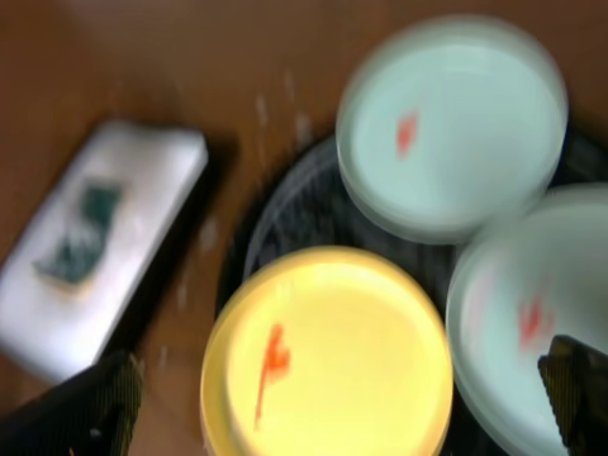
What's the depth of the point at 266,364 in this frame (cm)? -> Roughly 33.4 centimetres
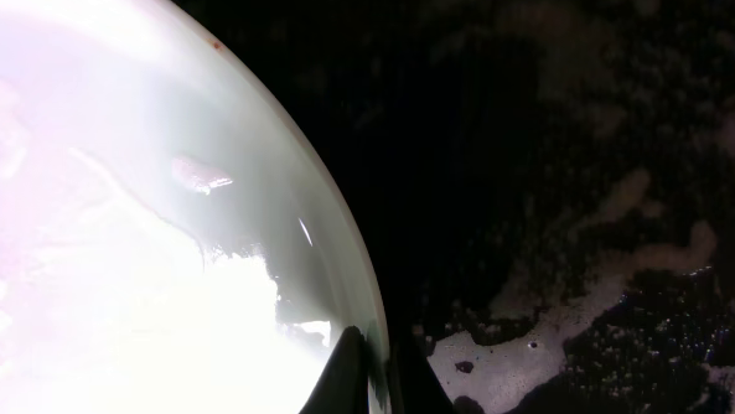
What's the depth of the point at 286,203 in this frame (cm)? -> Roughly 9.5 centimetres
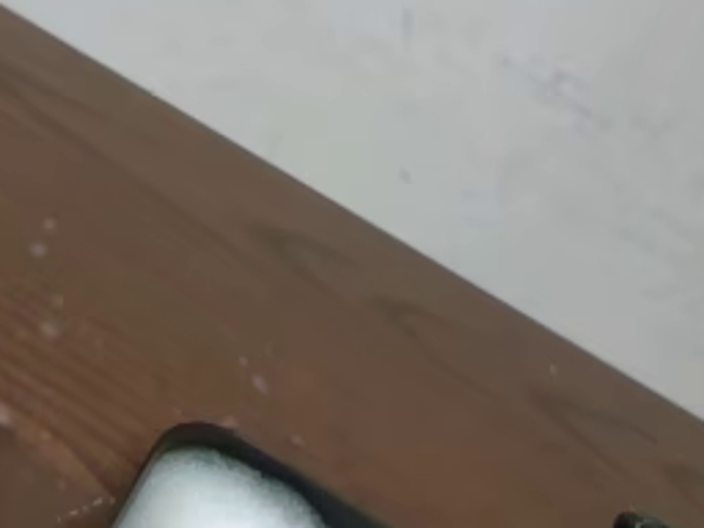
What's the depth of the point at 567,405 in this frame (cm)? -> Roughly 56.1 centimetres
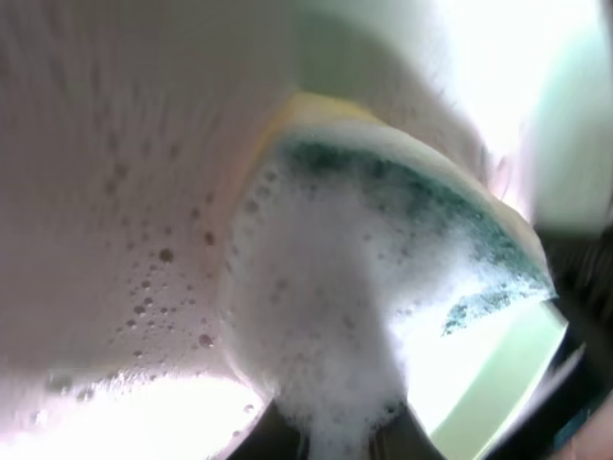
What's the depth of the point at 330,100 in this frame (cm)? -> Roughly 8.8 centimetres
